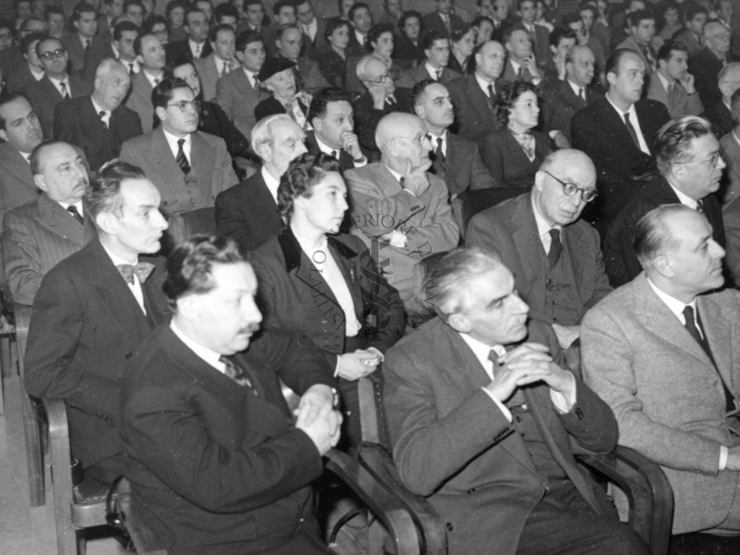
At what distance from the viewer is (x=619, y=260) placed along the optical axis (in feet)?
12.1

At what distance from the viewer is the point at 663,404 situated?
2495mm

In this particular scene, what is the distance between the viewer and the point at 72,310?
255 centimetres

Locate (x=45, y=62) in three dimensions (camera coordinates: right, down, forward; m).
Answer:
(-2.57, -1.70, 6.60)

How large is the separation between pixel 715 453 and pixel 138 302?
183 centimetres

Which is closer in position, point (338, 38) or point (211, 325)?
point (211, 325)

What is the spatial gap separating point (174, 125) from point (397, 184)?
5.34 feet

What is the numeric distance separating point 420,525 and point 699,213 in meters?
1.42

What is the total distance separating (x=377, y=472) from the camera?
2266mm

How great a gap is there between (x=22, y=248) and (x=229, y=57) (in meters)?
4.51

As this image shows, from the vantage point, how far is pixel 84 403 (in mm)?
2526

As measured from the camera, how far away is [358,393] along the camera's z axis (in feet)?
8.23

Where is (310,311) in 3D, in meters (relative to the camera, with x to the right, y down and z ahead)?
(-0.22, 0.12, 2.98)

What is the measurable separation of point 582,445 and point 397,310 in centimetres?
115

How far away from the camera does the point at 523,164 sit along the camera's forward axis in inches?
204

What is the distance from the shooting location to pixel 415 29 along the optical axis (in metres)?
9.11

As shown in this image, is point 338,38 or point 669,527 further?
point 338,38

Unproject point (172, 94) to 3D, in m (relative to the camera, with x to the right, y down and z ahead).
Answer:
(-1.17, -1.08, 4.92)

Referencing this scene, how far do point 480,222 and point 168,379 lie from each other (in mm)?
1864

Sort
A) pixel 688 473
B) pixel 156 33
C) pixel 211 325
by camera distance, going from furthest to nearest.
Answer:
1. pixel 156 33
2. pixel 688 473
3. pixel 211 325

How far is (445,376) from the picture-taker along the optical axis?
227 cm

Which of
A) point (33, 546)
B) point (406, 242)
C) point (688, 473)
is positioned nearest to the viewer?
point (688, 473)
